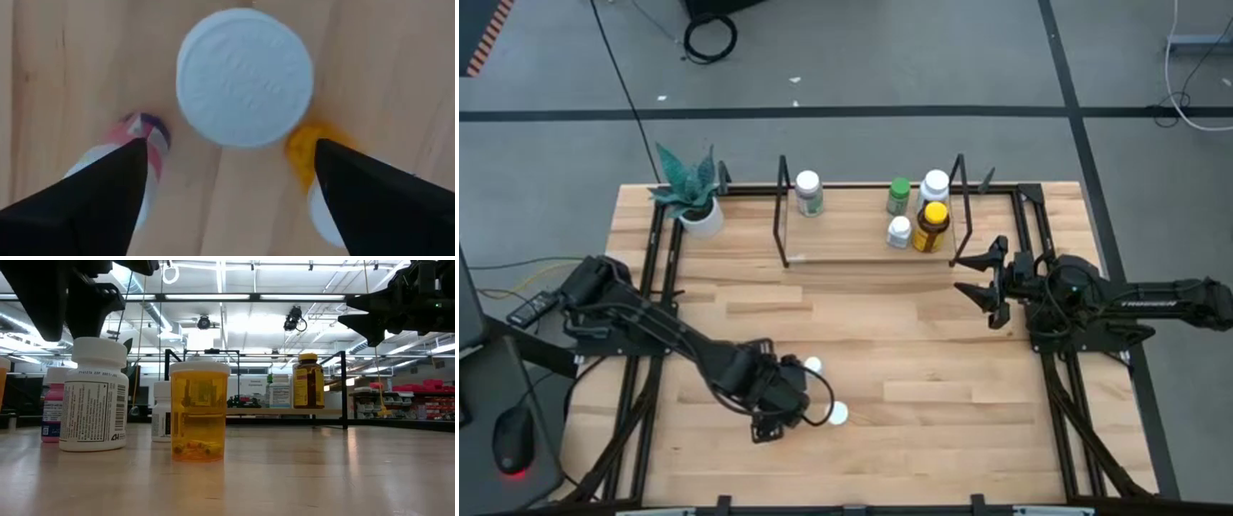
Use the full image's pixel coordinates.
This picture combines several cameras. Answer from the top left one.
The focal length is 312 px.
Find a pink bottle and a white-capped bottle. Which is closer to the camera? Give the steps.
Pink bottle: pixel (142, 129), depth ≈ 17.5 cm
White-capped bottle: pixel (245, 78), depth ≈ 10.6 cm
Depths: 10.6 < 17.5
Closer to the camera: white-capped bottle
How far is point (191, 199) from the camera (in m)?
0.217
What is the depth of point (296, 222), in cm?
22.2
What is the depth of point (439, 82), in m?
0.197
